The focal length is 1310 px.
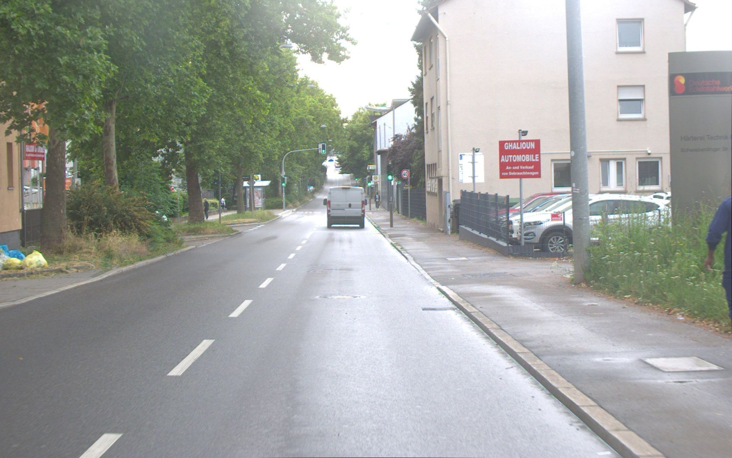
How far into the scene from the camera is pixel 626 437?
8.29 metres

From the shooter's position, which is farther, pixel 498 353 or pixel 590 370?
pixel 498 353

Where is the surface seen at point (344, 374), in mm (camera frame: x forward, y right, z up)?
(11967, -179, -1366)

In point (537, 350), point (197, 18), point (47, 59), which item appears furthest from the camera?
point (197, 18)

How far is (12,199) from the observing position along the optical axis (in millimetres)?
44761

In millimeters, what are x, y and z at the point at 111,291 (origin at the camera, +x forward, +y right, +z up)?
(22377, -4319, -1147)

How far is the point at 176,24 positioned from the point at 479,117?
2564 cm

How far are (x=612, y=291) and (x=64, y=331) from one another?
29.5ft

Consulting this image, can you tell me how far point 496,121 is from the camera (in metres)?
55.4

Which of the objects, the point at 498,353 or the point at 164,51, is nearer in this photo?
the point at 498,353

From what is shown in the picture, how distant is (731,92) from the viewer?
22.0 meters

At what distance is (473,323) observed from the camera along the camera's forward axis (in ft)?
55.5

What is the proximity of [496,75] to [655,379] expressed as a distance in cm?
4515

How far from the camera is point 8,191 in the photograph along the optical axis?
44014 mm

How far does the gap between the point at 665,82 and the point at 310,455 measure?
49.7m

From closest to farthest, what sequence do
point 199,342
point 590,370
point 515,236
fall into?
1. point 590,370
2. point 199,342
3. point 515,236

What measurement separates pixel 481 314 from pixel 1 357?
6817mm

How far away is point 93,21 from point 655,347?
15514 mm

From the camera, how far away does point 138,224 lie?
34763 millimetres

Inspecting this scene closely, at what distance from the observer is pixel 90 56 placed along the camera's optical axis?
25.2 metres

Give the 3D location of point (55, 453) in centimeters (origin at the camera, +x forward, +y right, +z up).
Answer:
(808, -190, -141)

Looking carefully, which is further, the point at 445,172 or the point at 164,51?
the point at 445,172

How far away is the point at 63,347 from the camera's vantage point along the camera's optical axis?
1422 cm
